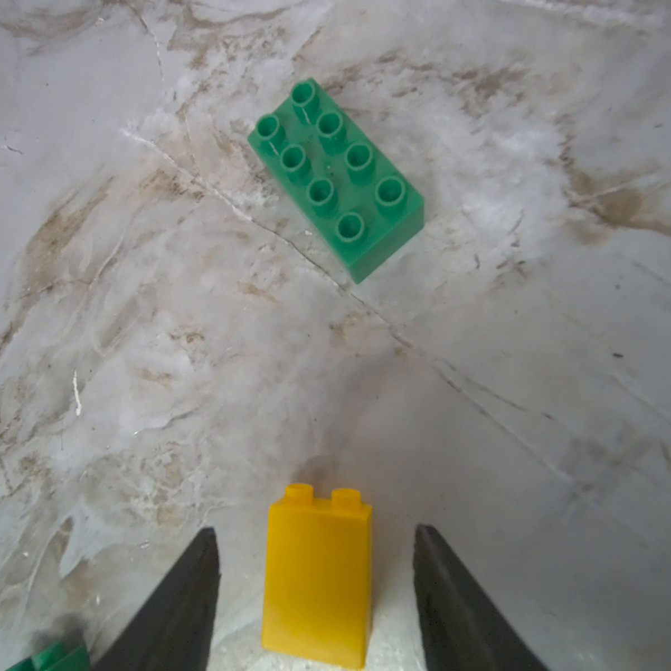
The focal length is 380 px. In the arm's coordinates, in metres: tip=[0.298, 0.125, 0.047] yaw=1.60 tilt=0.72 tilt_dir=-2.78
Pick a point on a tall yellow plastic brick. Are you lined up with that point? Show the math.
Tall yellow plastic brick: pixel (316, 604)
Spot straight below the gripper: (338, 528)
Gap right in the picture ~ -0.007 m
Gap up in the picture ~ -0.020 m
Picture right, in the arm's axes = (cos(yaw), sin(yaw)) = (cos(1.60), sin(1.60)) = (-0.029, 1.000)
Picture up, in the arm's axes = (-sin(yaw), cos(yaw)) = (-1.000, -0.029)
Move = gap right * picture right + gap up * picture up = -0.007 * (-0.029, 1.000) + (-0.020) * (-1.000, -0.029) = (0.020, -0.006) m
New position = tip + move = (0.298, 0.125) + (0.020, -0.006) = (0.318, 0.119) m
Distance to move = sqrt(0.020**2 + (-0.006)**2) = 0.021 m
Lined up (within 0.02 m)? 0.021 >= 0.02, so no
